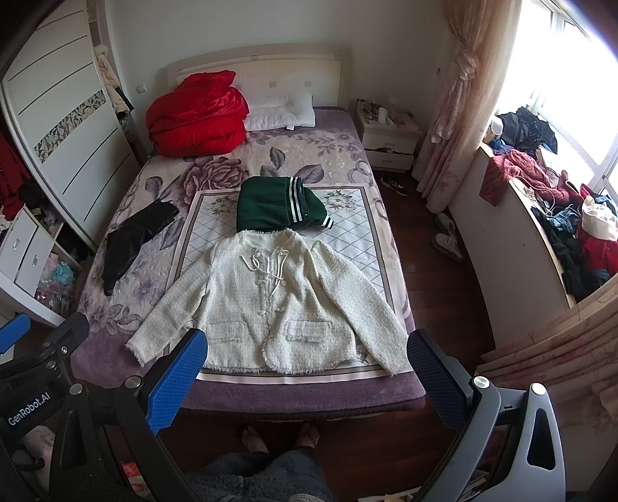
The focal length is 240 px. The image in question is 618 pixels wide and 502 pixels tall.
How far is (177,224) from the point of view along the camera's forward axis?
91.2 cm

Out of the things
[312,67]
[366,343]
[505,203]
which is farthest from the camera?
[312,67]

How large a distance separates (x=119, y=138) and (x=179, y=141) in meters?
0.962

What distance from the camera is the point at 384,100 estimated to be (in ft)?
4.735

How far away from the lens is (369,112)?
1.414 metres

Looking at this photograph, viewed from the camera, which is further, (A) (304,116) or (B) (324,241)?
(A) (304,116)

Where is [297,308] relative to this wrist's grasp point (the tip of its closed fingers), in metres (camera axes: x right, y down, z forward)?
(-0.023, 0.103, 0.562)

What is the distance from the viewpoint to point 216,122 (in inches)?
41.43

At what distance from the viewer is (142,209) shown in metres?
0.972

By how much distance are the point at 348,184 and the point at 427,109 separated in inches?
50.43

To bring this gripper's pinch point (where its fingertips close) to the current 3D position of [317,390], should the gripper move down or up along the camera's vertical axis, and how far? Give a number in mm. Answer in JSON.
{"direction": "down", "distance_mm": 308}

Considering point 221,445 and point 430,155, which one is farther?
point 430,155

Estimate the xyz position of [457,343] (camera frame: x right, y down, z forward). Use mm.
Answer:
(791, 432, 1012)

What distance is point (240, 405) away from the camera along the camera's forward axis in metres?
0.554

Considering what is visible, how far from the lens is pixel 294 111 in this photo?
1288 millimetres

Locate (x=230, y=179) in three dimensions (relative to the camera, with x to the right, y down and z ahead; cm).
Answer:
(-35.8, -38.6, 105.5)

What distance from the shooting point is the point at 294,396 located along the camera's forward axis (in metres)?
0.562

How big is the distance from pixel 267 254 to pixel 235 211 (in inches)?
10.98

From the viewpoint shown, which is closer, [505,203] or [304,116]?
[505,203]

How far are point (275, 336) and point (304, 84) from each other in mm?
1571

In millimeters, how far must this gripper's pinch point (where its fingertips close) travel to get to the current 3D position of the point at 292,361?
534

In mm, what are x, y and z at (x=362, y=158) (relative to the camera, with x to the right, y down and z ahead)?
(301, -537, 1150)

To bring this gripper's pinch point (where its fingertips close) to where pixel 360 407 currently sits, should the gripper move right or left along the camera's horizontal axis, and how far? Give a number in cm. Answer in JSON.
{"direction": "right", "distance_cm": 14.7}

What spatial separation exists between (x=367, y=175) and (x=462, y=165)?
2.196 feet

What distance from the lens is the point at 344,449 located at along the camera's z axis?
771mm

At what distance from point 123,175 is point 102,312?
4.594ft

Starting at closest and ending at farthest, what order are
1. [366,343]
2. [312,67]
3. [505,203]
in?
[366,343]
[505,203]
[312,67]
